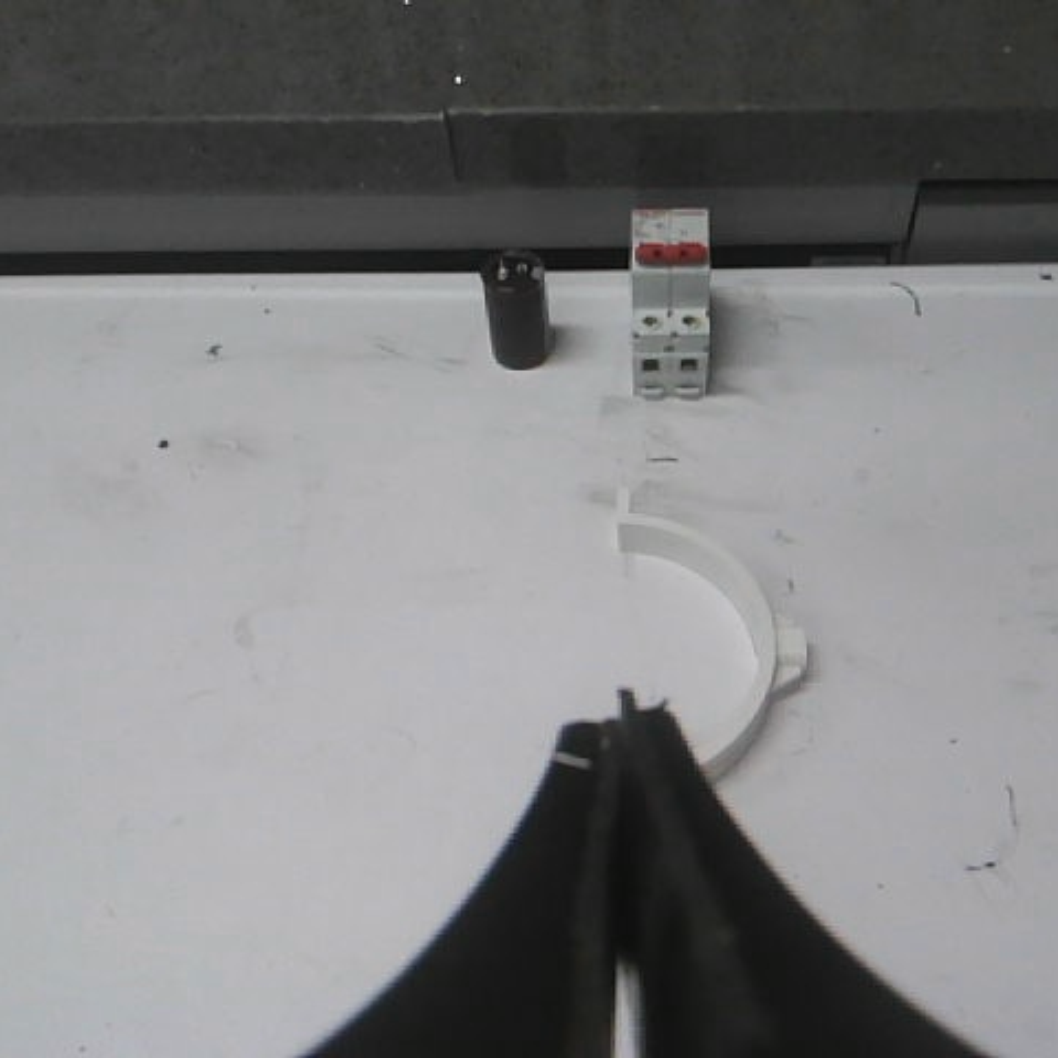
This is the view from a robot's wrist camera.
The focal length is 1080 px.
(1) Could you tell me the width of the breaker @ (671, 305)? In cm, please.
Solution: 3.6
(2) Measure longest side of the breaker @ (671, 305). In cm, please.
Solution: 8.3
